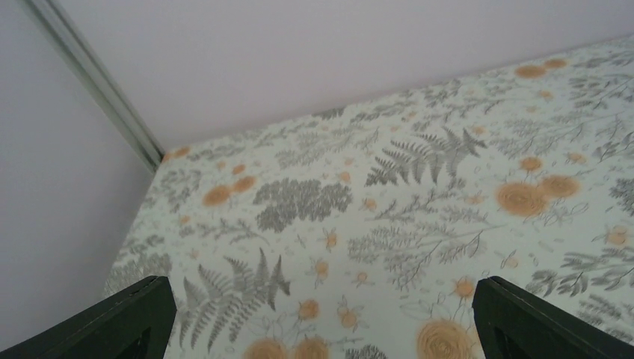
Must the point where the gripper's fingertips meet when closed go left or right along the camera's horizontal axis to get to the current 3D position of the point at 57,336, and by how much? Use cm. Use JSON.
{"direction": "left", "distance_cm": 5.1}

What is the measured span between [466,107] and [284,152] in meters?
0.269

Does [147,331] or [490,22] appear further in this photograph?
[490,22]

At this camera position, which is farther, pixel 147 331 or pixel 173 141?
pixel 173 141

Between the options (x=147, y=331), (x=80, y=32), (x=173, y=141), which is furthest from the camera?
(x=173, y=141)

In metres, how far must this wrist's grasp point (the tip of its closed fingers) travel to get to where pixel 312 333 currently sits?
0.208

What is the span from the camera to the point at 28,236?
0.345m

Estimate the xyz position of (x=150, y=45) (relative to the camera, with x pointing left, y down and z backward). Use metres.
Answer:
(0.241, -0.192, -0.462)

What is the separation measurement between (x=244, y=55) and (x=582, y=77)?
1.575 feet

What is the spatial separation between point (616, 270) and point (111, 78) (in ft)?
2.115

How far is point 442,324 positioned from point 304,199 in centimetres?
20.5

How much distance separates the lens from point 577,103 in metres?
0.409

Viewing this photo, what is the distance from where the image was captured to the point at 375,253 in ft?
1.054

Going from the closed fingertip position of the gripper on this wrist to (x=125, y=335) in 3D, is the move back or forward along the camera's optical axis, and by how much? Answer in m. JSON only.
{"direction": "back", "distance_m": 0.021}

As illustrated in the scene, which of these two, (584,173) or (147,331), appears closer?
(147,331)

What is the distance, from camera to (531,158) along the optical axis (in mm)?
361

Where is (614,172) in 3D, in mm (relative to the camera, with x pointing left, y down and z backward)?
(-298, -6, -322)

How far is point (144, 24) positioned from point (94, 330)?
490mm

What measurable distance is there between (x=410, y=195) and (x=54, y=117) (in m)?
0.448

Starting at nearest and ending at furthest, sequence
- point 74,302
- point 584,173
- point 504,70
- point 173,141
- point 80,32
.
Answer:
point 584,173, point 74,302, point 80,32, point 504,70, point 173,141

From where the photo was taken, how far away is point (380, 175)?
1.308 ft

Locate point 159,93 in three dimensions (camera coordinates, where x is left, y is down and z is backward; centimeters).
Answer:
(25.4, -13.6, -51.4)

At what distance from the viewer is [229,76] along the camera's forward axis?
1.644 ft

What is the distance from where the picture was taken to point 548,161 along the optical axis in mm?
353

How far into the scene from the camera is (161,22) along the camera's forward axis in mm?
442

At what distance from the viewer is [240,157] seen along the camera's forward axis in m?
0.500

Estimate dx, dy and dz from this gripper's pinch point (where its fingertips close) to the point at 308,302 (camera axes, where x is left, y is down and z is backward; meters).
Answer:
(0.011, 0.080, -0.204)
